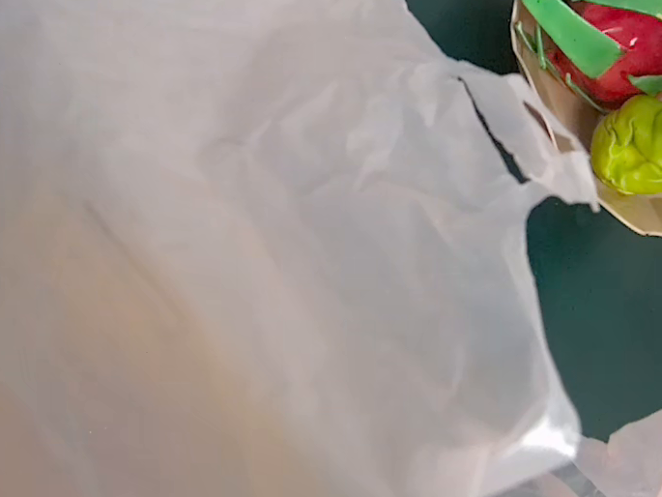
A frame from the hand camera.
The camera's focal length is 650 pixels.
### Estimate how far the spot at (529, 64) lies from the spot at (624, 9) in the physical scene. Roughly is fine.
Approx. 0.07 metres

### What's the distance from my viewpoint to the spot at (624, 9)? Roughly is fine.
Approx. 0.40 metres

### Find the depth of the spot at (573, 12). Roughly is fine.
Approx. 0.39 metres

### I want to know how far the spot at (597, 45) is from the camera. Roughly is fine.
Approx. 0.39 metres

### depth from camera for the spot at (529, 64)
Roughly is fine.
Approx. 0.42 metres

